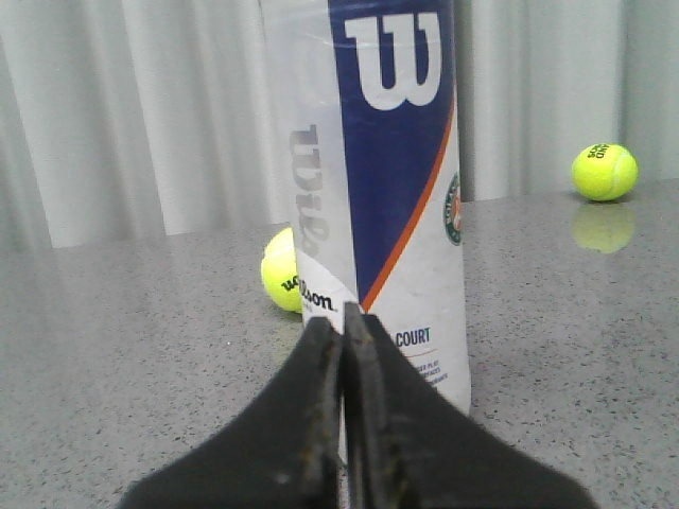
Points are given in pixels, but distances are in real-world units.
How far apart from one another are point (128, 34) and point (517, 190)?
20.15 inches

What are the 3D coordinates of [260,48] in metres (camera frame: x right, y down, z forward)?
(-0.093, -0.213, 0.608)

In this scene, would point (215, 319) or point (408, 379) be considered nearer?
point (408, 379)

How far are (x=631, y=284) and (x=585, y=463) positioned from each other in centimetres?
20.5

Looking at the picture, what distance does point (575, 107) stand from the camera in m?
0.662

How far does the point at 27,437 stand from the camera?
0.289 m

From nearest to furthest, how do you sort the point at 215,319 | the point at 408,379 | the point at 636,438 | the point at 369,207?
the point at 408,379 < the point at 369,207 < the point at 636,438 < the point at 215,319

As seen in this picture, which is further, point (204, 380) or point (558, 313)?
point (558, 313)

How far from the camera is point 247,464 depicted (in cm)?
6.2

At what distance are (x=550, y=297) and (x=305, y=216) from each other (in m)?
0.252

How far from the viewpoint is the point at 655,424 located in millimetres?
247

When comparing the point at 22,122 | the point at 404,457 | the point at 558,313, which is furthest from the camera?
the point at 22,122

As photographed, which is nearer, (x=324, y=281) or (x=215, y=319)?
(x=324, y=281)

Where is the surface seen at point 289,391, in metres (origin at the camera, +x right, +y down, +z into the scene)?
(-0.008, 0.026, 0.084)

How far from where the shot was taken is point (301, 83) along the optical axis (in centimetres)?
18.6

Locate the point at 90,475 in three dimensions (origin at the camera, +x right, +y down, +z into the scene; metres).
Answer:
(-0.121, 0.119, 0.255)

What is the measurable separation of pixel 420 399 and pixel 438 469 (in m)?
0.019

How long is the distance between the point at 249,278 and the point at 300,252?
0.935 feet

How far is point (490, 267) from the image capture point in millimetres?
451

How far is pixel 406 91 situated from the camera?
0.598 feet

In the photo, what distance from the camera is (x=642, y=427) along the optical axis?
0.804 feet

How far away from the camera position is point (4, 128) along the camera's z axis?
633mm

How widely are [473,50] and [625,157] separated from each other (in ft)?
0.694
